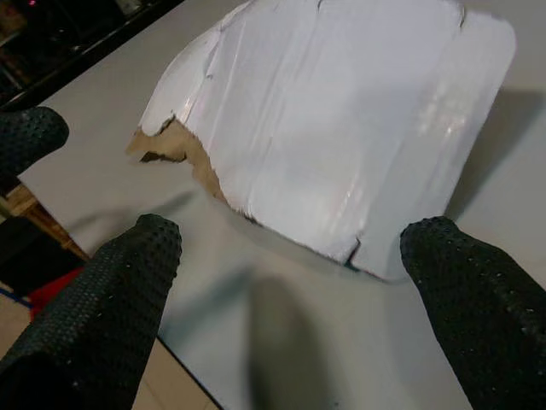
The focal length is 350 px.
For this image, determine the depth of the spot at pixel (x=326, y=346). approx. 11.1 cm
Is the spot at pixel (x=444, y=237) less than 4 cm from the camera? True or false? false
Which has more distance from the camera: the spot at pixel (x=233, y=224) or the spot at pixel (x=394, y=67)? the spot at pixel (x=233, y=224)
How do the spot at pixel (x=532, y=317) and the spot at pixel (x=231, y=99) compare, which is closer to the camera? the spot at pixel (x=532, y=317)
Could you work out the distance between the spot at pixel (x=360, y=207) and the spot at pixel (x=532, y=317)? approx. 5.9 cm
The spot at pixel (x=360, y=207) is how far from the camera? approx. 11.3 cm
